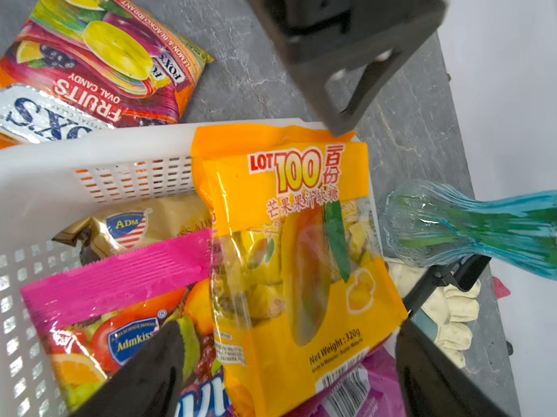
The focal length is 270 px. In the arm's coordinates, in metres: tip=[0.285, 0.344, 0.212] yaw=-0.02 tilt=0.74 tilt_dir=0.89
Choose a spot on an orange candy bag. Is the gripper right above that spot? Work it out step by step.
Orange candy bag: at (308, 305)
Spot straight below the gripper: (228, 290)
Error right in the image ≈ 0.052 m
Error up in the image ≈ -0.014 m
Image right, in the arm's axes = (cos(yaw), sin(yaw)) = (cos(-0.02), sin(-0.02)) = (1.000, -0.020)
Image up, in the arm's axes = (-sin(yaw), cos(yaw)) = (0.020, 1.000)
Move = error right * image right + error up * image up = 0.052 * (1.000, -0.020) + (-0.014) * (0.020, 1.000) = (0.052, -0.015) m
Goal = tip + move = (0.285, 0.344) + (0.052, -0.015) = (0.337, 0.329) m
Distance to move = sqrt(0.052^2 + (-0.015)^2) = 0.054 m
Lined up (within 0.02 m)? 0.054 >= 0.02, so no
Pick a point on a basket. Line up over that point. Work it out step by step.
Basket: at (29, 188)
Spot straight below the gripper: (228, 290)
Error right in the image ≈ -0.098 m
Error up in the image ≈ 0.053 m
Image right, in the arm's axes = (cos(yaw), sin(yaw)) = (cos(-0.02), sin(-0.02)) = (1.000, -0.020)
Image up, in the arm's axes = (-sin(yaw), cos(yaw)) = (0.020, 1.000)
Move = error right * image right + error up * image up = -0.098 * (1.000, -0.020) + 0.053 * (0.020, 1.000) = (-0.097, 0.055) m
Goal = tip + move = (0.285, 0.344) + (-0.097, 0.055) = (0.188, 0.399) m
Distance to move = sqrt((-0.097)^2 + 0.055^2) = 0.112 m
Lined up before the move (within 0.02 m)? 0.112 >= 0.02, so no
